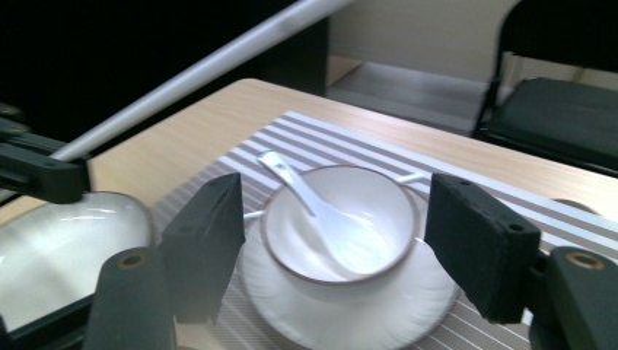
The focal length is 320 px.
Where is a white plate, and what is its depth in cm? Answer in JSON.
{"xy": [378, 312], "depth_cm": 24.5}
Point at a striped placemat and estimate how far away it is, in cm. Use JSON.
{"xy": [317, 143], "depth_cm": 43.7}
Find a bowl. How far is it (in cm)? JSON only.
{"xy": [362, 191], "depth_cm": 27.5}
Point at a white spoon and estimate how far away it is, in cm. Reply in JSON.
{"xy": [353, 241], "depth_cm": 25.8}
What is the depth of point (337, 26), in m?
1.642
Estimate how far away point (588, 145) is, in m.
0.723
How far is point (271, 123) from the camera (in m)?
0.488
